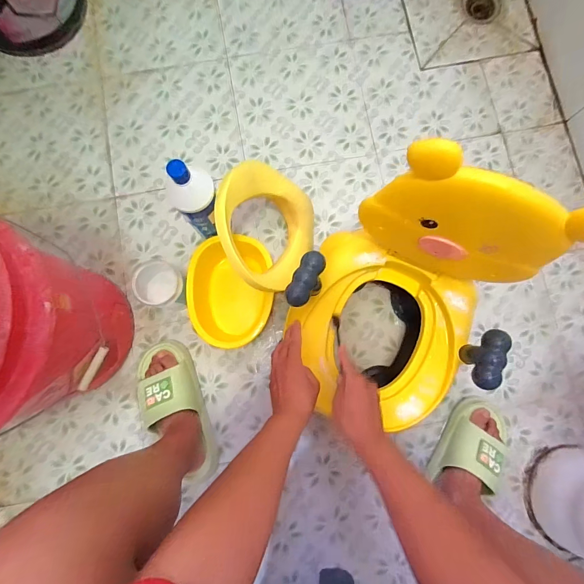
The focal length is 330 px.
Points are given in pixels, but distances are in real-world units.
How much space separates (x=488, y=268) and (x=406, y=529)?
0.33 m

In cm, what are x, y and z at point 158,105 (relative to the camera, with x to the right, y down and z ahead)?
(-31.2, -43.6, 76.0)

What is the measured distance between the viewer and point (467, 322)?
0.54m

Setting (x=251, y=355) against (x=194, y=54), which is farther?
(x=194, y=54)

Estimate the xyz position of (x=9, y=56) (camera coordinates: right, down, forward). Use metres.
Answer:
(-0.663, -0.552, 0.763)

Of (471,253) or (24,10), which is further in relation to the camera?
(24,10)

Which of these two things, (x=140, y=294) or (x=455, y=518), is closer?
(x=455, y=518)

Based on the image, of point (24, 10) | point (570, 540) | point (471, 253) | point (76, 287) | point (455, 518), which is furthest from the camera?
point (24, 10)

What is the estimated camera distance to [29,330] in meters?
0.39

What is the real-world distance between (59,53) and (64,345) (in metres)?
0.75

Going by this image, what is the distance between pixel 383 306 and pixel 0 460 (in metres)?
0.85

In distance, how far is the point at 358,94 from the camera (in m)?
0.77

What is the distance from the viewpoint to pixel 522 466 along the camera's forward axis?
0.67 meters

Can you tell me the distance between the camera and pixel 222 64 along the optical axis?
2.544 ft

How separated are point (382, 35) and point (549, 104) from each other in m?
0.44

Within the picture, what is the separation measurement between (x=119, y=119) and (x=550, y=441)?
1180mm

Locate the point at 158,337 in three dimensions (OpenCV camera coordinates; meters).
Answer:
(-0.281, 0.097, 0.688)

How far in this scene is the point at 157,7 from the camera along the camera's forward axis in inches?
31.59

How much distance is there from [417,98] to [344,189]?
30.2 centimetres

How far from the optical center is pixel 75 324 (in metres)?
0.49

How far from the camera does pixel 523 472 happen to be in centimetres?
66.8

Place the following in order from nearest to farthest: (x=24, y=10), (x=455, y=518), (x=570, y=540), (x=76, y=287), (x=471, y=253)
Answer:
(x=455, y=518), (x=471, y=253), (x=76, y=287), (x=570, y=540), (x=24, y=10)

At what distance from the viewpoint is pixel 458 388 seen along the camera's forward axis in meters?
0.69
